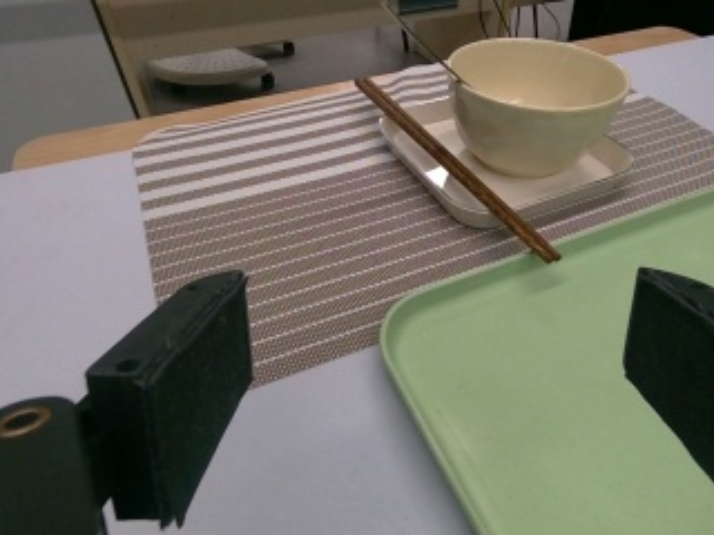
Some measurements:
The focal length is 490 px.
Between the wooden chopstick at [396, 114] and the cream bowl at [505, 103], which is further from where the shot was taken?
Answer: the wooden chopstick
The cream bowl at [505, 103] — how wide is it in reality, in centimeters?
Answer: 10.1 cm
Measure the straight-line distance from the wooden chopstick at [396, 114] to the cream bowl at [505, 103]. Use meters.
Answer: 0.104 m
